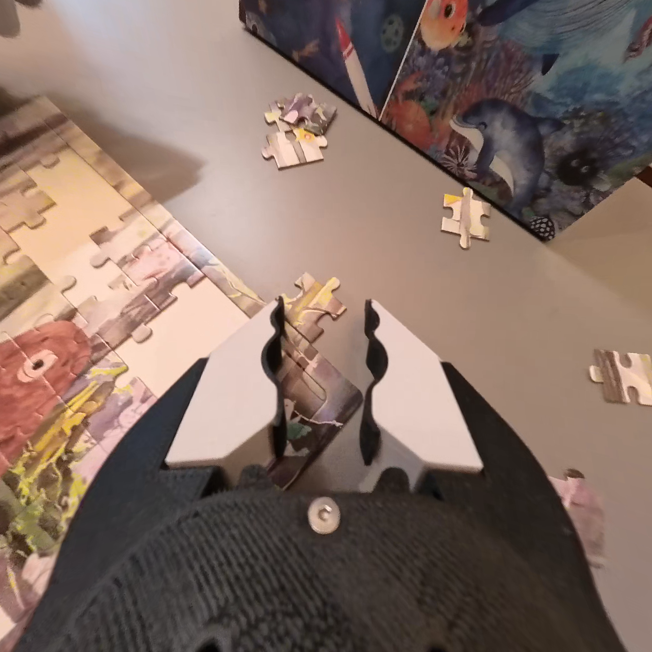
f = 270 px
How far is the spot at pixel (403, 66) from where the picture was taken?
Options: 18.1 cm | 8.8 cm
18.1 cm
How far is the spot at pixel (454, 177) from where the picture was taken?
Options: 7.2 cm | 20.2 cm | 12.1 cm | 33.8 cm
20.2 cm
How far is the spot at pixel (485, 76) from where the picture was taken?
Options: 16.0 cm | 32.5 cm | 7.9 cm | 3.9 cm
16.0 cm
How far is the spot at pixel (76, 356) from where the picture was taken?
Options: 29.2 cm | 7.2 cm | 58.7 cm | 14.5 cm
14.5 cm
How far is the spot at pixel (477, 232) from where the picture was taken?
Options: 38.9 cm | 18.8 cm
18.8 cm
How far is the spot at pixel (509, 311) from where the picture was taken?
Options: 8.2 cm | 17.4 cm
17.4 cm
